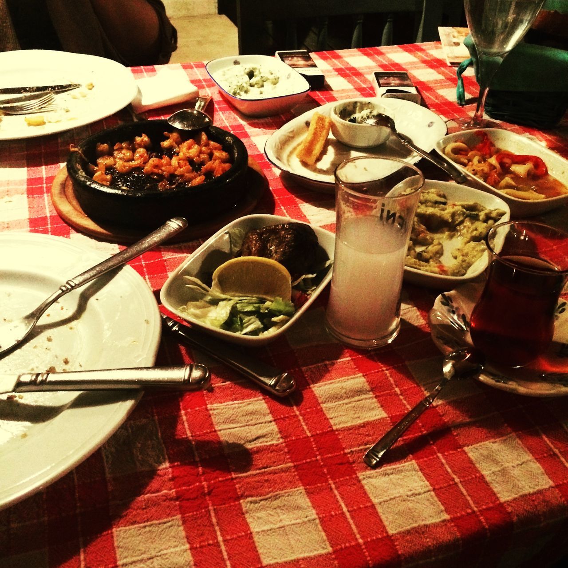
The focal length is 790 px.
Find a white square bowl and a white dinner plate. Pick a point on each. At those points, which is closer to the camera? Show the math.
White square bowl: at (222, 254), depth ≈ 64.9 cm
White dinner plate: at (339, 151), depth ≈ 85.3 cm
Comparison: 64.9 < 85.3
Closer to the camera: white square bowl
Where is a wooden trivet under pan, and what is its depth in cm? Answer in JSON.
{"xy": [135, 234], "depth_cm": 71.4}
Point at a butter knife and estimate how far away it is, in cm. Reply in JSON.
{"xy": [234, 359], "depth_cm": 58.2}
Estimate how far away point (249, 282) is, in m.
0.61
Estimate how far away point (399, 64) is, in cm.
111.3
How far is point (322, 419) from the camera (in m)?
0.56
